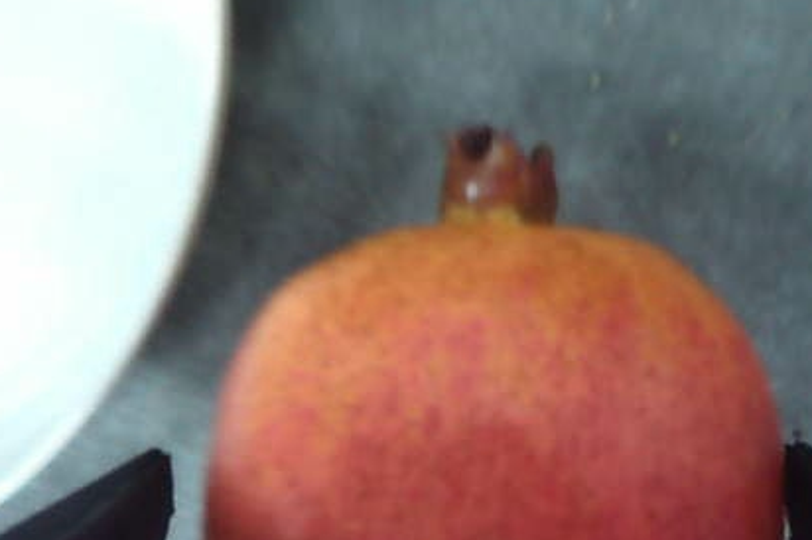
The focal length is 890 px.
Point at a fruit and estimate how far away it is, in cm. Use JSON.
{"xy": [493, 477], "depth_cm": 8.6}
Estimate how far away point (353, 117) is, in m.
0.16
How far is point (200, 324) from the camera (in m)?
0.17
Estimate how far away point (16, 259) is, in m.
0.16
